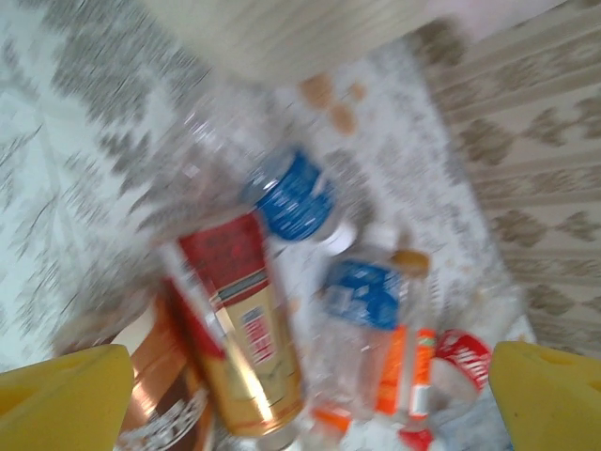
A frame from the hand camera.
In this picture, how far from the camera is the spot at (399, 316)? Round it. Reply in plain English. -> About 13in.
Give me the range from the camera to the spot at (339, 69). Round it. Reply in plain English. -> It's about 14in away.
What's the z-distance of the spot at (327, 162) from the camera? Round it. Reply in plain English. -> I'd say 13in.
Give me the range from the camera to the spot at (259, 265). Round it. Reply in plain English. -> Somewhere near 9in.
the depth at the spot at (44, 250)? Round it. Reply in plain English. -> About 8in.
